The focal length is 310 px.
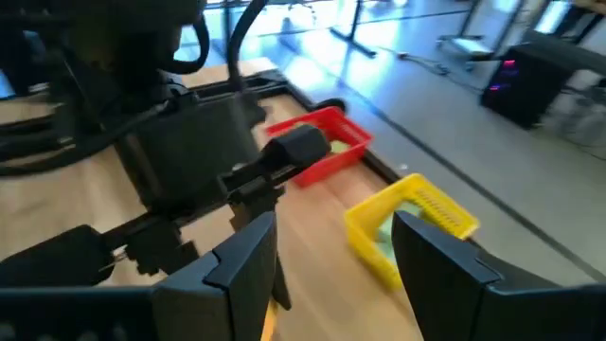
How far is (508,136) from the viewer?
2.408m

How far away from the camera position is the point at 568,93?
9.269 feet

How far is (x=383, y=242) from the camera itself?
1.369ft

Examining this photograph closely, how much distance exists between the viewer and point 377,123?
7.535 ft

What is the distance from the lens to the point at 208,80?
2.223 feet

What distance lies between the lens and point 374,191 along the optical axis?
506 millimetres

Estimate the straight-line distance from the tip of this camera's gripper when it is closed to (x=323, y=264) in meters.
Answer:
0.306

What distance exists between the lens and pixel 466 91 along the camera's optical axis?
9.522 ft

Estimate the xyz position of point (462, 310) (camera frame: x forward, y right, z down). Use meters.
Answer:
(0.066, 0.033, 0.030)

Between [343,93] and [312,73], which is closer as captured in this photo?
[343,93]

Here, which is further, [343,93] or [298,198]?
[343,93]

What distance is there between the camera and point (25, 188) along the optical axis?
1.387ft

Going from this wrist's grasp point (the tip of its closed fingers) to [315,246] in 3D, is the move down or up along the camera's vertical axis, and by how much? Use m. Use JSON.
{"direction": "down", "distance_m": 0.083}

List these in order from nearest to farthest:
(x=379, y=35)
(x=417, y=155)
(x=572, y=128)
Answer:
(x=417, y=155) < (x=572, y=128) < (x=379, y=35)

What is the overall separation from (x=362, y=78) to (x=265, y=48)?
39.23 inches

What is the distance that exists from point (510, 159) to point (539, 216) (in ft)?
1.760

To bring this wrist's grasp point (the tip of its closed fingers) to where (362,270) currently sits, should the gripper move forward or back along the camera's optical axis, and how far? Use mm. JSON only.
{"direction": "forward", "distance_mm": 290}

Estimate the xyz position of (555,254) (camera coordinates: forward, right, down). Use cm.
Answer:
(159.7, 129.6, 43.5)

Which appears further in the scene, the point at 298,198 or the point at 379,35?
the point at 379,35

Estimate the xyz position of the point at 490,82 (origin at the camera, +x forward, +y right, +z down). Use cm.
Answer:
(266.2, 159.1, -77.8)

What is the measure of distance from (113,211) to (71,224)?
48mm

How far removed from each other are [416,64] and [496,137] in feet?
4.056

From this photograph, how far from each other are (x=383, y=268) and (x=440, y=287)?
31.5cm

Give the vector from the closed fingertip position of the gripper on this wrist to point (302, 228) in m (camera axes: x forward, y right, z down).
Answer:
(0.326, -0.020, 0.062)

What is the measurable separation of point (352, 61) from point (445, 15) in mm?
2579

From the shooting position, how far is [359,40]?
3.434 metres

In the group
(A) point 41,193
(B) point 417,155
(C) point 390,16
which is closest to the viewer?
(A) point 41,193
